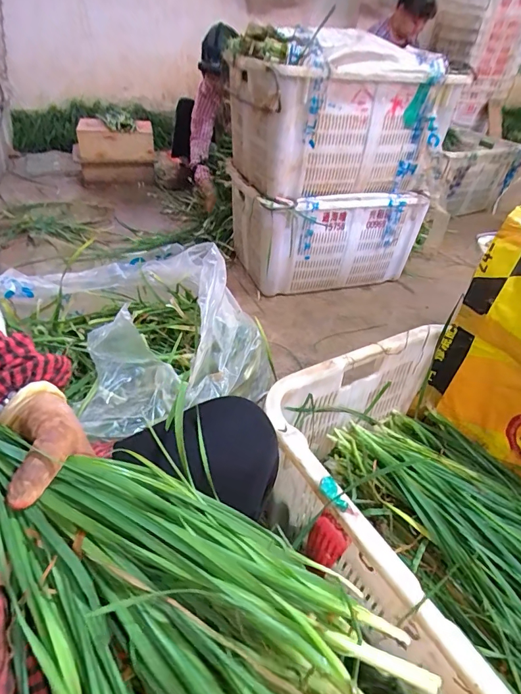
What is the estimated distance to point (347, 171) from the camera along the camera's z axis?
1.33 meters

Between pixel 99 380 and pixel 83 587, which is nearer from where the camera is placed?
pixel 83 587

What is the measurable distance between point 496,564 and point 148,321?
2.301 ft

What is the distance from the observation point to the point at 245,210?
1.52 m

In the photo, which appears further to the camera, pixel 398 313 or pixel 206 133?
pixel 206 133

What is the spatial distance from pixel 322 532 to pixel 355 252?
120.5cm

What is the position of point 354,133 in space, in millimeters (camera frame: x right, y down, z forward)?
(296, -675, 1314)

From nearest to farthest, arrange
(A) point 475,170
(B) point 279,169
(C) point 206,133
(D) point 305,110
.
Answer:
1. (D) point 305,110
2. (B) point 279,169
3. (C) point 206,133
4. (A) point 475,170

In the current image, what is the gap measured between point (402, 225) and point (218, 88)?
1187 mm

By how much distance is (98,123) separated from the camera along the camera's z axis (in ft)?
7.68

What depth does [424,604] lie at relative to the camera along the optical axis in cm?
41.8

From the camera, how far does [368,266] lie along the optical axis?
164.7 cm

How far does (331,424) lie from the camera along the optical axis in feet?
2.63

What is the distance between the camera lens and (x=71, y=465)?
0.32 m

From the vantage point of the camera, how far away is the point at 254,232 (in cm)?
149.7

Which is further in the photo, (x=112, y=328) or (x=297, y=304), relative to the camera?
(x=297, y=304)

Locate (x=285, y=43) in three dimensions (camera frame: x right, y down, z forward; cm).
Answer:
(7.1, -84.6, 115.8)

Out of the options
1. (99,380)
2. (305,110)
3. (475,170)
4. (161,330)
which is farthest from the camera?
(475,170)

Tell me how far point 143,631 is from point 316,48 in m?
1.37

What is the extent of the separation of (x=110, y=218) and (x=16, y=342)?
184.4 cm

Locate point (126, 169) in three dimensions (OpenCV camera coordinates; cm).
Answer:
(-78.4, -104.3, 243.4)

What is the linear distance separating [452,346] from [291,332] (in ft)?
2.26

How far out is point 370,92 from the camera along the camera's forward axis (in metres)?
1.22
